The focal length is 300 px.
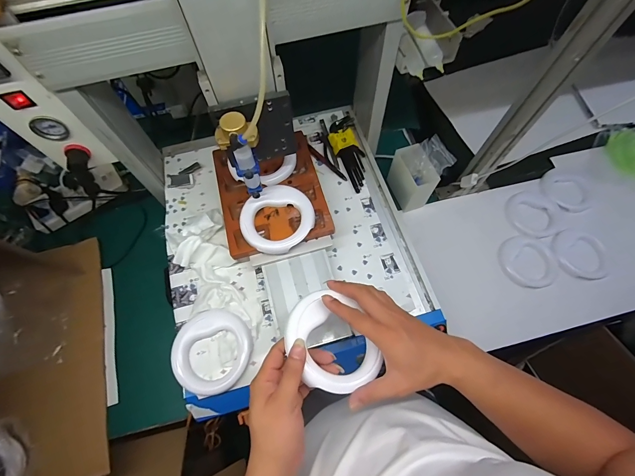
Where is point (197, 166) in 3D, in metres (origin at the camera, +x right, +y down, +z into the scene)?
(-0.268, -0.160, 0.677)

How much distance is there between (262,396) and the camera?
1.089ft

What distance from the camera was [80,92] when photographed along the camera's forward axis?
0.43 m

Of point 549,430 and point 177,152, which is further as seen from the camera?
point 177,152

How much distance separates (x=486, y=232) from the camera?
77.5 cm

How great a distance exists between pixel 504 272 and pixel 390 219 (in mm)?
358

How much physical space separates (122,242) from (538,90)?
97.1 centimetres

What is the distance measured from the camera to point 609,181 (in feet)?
2.77

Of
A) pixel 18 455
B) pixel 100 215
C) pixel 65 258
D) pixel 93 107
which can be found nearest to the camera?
pixel 93 107

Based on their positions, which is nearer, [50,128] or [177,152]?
[50,128]

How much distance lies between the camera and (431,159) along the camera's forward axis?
0.70 metres

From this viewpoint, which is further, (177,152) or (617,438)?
(177,152)

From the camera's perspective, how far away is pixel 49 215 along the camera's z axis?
0.77 m

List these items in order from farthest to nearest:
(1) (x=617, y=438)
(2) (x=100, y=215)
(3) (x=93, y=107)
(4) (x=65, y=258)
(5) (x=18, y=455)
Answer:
(2) (x=100, y=215), (4) (x=65, y=258), (5) (x=18, y=455), (3) (x=93, y=107), (1) (x=617, y=438)

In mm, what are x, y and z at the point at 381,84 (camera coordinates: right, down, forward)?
(118, -284, 557)

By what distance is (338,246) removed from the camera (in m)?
0.60

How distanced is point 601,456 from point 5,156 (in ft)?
4.29

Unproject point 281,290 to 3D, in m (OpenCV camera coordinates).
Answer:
(-0.064, 0.092, 0.535)

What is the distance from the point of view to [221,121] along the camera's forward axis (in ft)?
1.30

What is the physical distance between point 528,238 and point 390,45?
1.926 ft

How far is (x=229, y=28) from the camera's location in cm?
32.1

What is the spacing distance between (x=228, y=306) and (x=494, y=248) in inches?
25.50

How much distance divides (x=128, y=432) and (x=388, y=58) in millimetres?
885
